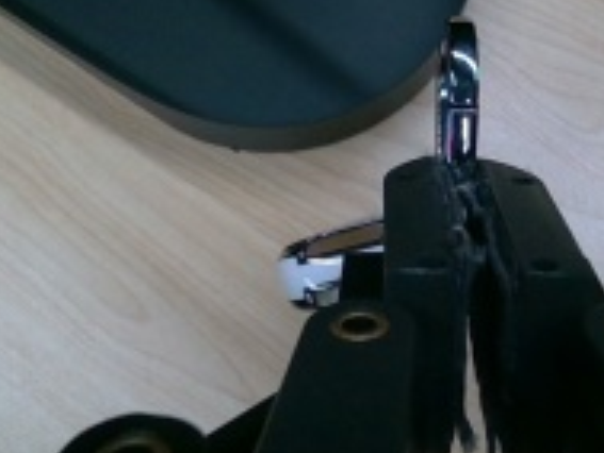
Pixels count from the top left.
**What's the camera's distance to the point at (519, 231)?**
Somewhere near 8 centimeters.

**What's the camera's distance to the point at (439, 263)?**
Somewhere near 8 centimeters.

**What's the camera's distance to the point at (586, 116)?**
Somewhere near 25 centimeters.

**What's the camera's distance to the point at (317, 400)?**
Somewhere near 6 centimeters.

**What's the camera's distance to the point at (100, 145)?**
Somewhere near 27 centimeters.

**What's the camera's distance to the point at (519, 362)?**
Somewhere near 8 centimeters.

